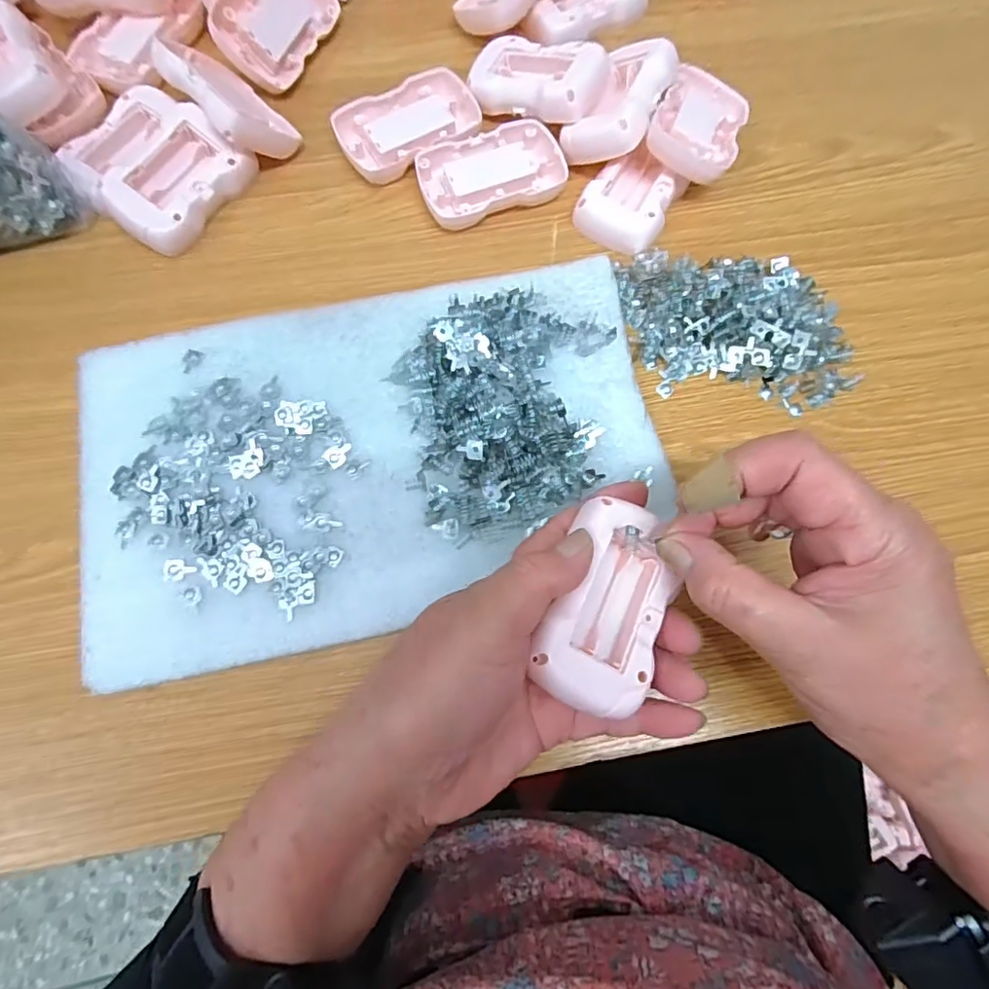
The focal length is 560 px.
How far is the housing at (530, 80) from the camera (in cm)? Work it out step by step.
Edge pixels: (468, 74), (606, 86)
Physical size ≈ 8.8 cm
Size in the image = √((606 - 468)² + (86 - 74)²) = 139 px
Distance = focal length × physical size / size in the image = 560 × 8.8 / 139 = 35.5 cm
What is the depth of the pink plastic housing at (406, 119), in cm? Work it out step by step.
Edge pixels: (344, 155), (471, 92)
Physical size ≈ 9.1 cm
Size in the image = √((471 - 344)² + (155 - 92)²) = 142 px
Distance = focal length × physical size / size in the image = 560 × 9.1 / 142 = 35.9 cm
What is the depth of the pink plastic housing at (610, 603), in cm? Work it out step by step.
Edge pixels: (642, 507), (575, 709)
Physical size ≈ 8.8 cm
Size in the image = √((642 - 575)² + (709 - 507)²) = 213 px
Distance = focal length × physical size / size in the image = 560 × 8.8 / 213 = 23.1 cm
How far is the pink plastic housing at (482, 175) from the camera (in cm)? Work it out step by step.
Edge pixels: (423, 197), (561, 150)
Physical size ≈ 9.2 cm
Size in the image = √((561 - 423)² + (197 - 150)²) = 146 px
Distance = focal length × physical size / size in the image = 560 × 9.2 / 146 = 35.3 cm
